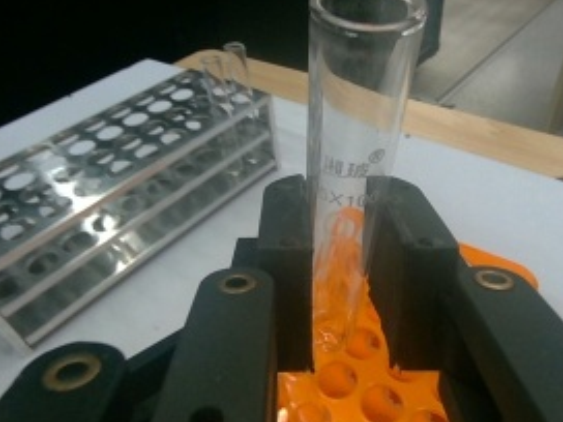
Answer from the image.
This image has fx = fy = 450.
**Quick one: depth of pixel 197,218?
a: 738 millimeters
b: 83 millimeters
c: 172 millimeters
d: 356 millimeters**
d

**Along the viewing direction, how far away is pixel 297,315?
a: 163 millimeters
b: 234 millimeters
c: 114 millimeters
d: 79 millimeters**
d

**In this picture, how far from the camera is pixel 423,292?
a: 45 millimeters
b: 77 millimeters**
b

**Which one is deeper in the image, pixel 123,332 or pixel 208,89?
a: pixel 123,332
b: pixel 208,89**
b

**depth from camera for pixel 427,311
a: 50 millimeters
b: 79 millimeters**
b

